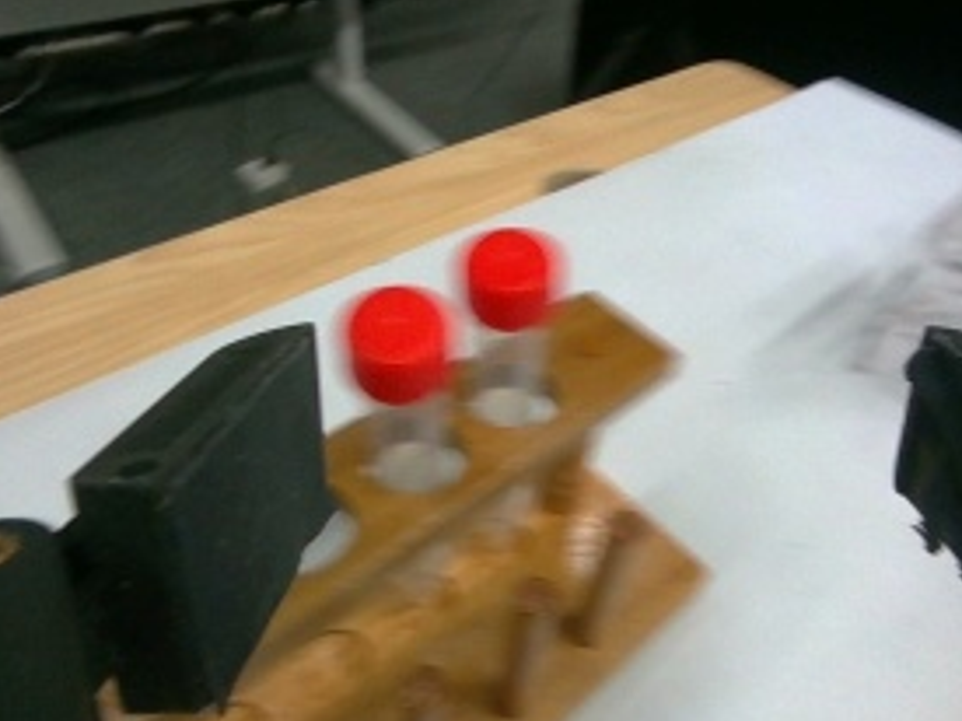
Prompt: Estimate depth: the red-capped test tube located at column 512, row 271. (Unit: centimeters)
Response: Roughly 15.1 cm.

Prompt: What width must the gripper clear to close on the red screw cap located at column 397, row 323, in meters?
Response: Approximately 0.017 m.

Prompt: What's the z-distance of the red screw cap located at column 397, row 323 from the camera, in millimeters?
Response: 137 mm from the camera.

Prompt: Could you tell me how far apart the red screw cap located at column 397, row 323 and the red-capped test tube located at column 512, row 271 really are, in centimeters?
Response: ~2.7 cm

